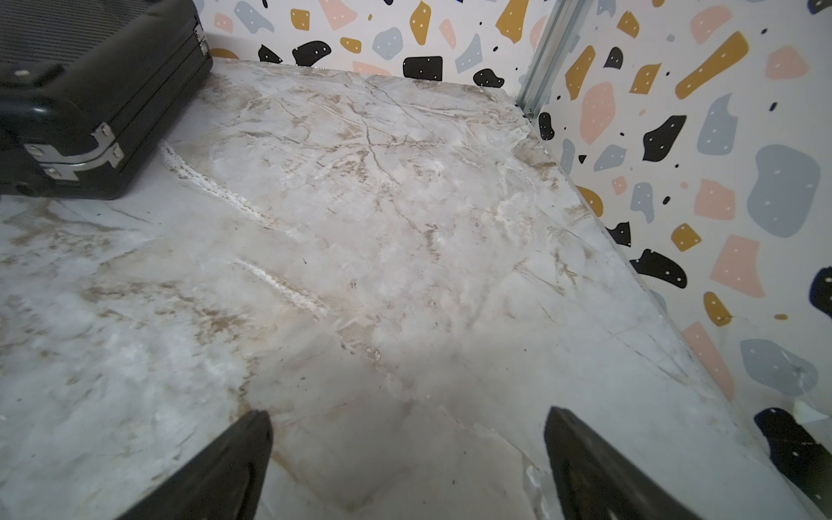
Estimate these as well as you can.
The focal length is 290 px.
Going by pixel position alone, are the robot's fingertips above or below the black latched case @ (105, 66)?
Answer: below
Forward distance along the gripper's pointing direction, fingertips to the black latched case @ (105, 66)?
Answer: about 14.4 centimetres
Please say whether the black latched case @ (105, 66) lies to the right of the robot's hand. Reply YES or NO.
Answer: NO
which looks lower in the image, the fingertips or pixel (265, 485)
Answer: pixel (265, 485)
